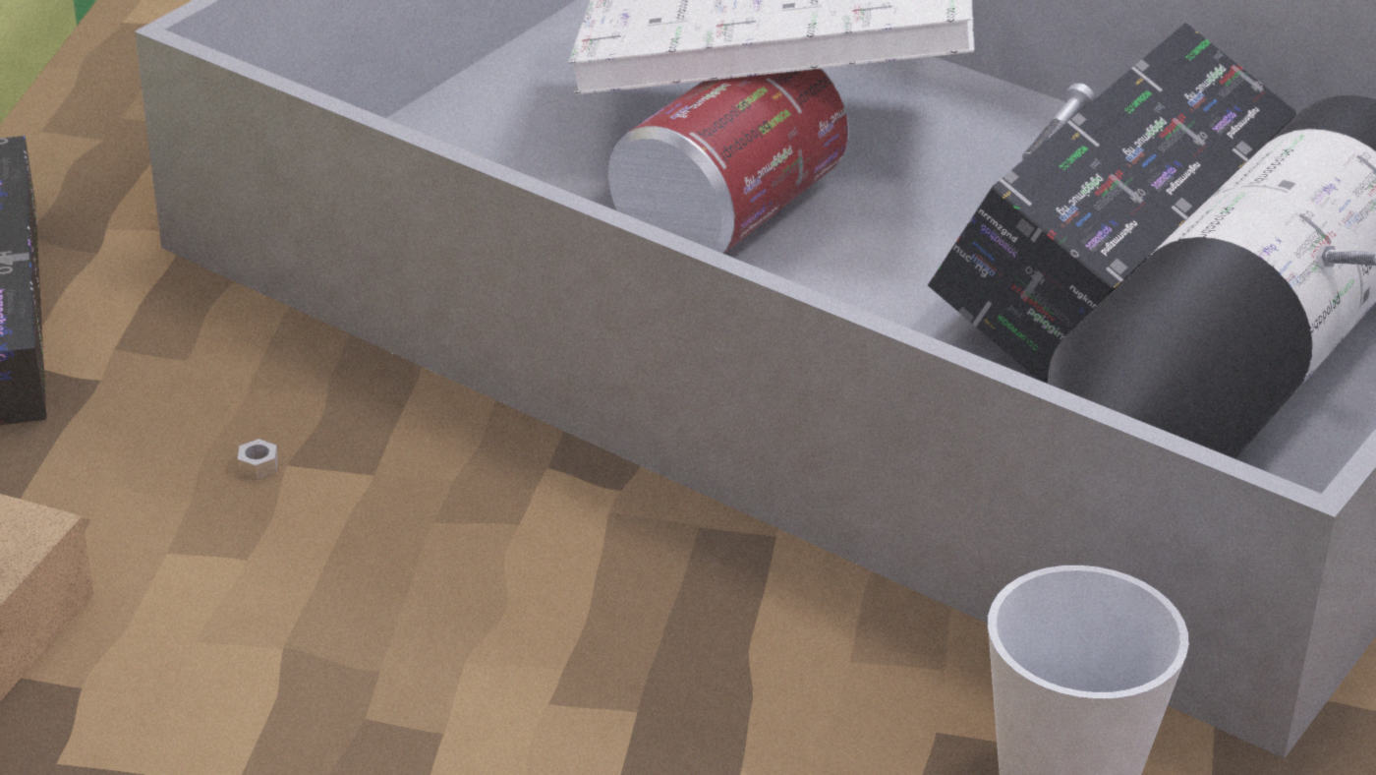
What is the distance between the camera and the nut seen at (258, 459)? 113.3 cm
Is the box seen at (1105, 195) less than 300 cm out from the lens? Yes
Work out how far the bottle seen at (1240, 289) is from the camera's viewpoint. 111.1 cm
